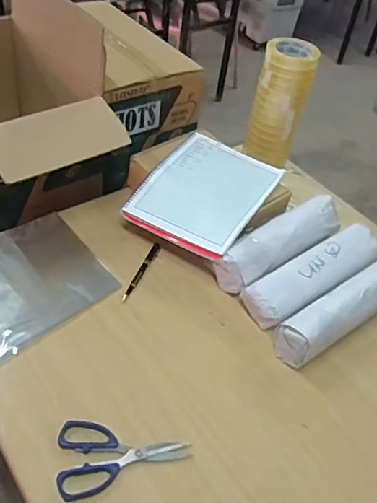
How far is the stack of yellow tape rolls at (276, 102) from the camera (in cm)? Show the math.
Opposite edges: (297, 38), (263, 162)
Physical size ~ 29.0 cm
Apparent size = sqrt((297 - 263)**2 + (162 - 38)**2) = 129 px
Focal length ~ 500 px
Depth = focal length * physical size / apparent size = 500 * 29.0 / 129 = 112.4 cm
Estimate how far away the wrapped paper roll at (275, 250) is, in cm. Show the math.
Opposite edges: (216, 279), (334, 205)
Physical size ~ 27.6 cm
Apparent size = sqrt((334 - 216)**2 + (279 - 205)**2) = 139 px
Depth = focal length * physical size / apparent size = 500 * 27.6 / 139 = 99.3 cm
